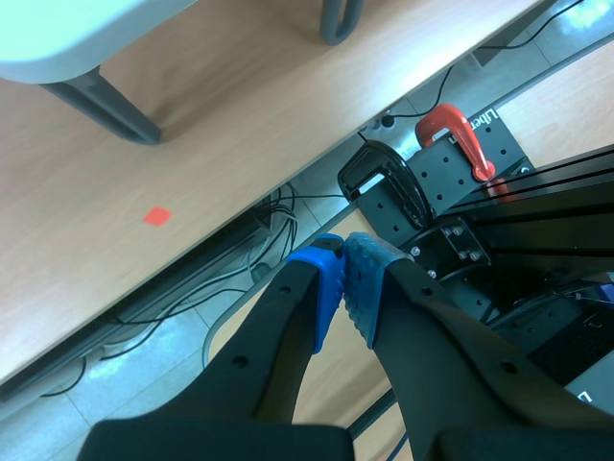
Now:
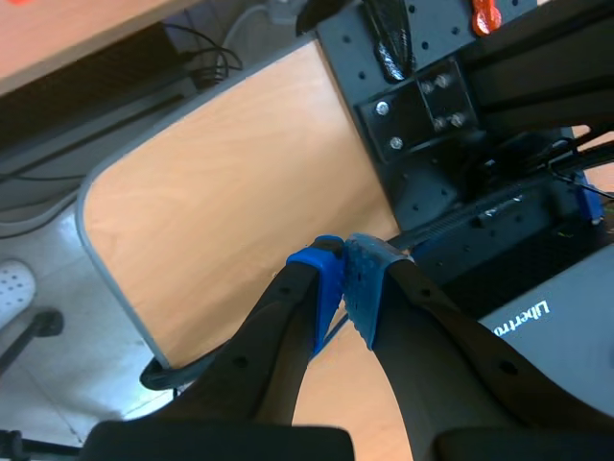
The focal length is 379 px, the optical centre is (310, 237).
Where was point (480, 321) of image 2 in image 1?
hidden
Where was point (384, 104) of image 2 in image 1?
[416, 248]
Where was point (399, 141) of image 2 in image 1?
[433, 272]
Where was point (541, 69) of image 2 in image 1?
[520, 236]
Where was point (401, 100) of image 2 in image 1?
[429, 242]
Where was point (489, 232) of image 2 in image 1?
[527, 329]
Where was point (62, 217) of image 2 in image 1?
[155, 334]
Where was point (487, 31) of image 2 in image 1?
[486, 177]
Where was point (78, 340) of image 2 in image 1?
hidden
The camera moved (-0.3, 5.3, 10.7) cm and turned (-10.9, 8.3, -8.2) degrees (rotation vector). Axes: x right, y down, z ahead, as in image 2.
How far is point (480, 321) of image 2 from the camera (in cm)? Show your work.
Same point in image 1: hidden, so can't triangulate
Estimated depth ~ 28.7 cm
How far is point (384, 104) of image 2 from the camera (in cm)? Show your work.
Same point in image 1: (416, 248)
Lens distortion: small
Without the rotation = (416, 248) rotated by (10.9, -8.3, 8.2) degrees = (362, 187)
Parallax in y = 187 - 104 = 83 px
Pixels from centre = 187 - 237 = -50 px
Depth = (focal length * move down - pixels from centre * move ahead) / parallax = (379 * 5.3 - (-50) * 10.7) / 83 = (2008.7 - (-535)) / 83 = 2543.7 / 83 = 30.6 cm
